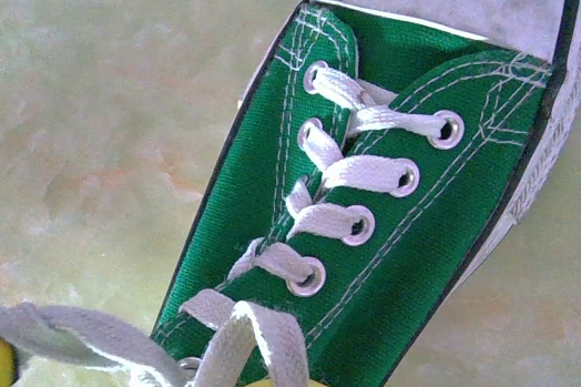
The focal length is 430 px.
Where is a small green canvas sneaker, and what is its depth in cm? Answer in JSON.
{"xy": [399, 131], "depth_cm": 10.6}
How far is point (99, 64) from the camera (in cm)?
19.3
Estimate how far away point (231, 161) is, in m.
0.14
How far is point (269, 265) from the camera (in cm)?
9.8
